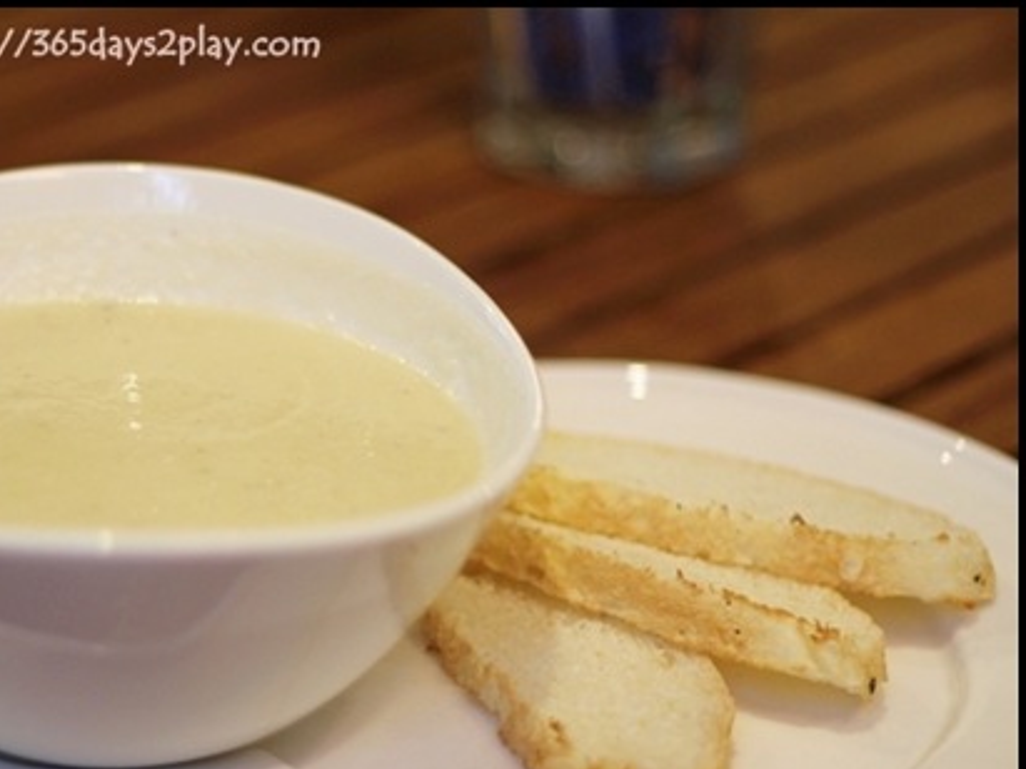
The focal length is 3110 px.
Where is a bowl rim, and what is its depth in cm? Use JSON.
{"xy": [116, 535], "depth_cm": 46.7}
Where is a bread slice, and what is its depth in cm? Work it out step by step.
Position in the image: (755, 520)
Edges: (530, 470), (994, 575)
Span in pixels = √((994 − 530)² + (575 − 470)²) = 476 px
Actual span ≈ 8.8 cm
Distance from the camera = focal length × actual span / span in pixels = 3110 × 8.8 / 476 = 57.5 cm
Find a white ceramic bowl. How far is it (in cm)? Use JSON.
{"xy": [118, 592], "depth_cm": 47.3}
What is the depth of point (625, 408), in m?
0.641
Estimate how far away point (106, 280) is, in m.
0.586
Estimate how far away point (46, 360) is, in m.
0.558
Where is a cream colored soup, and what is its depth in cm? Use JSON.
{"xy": [121, 420], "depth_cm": 53.3}
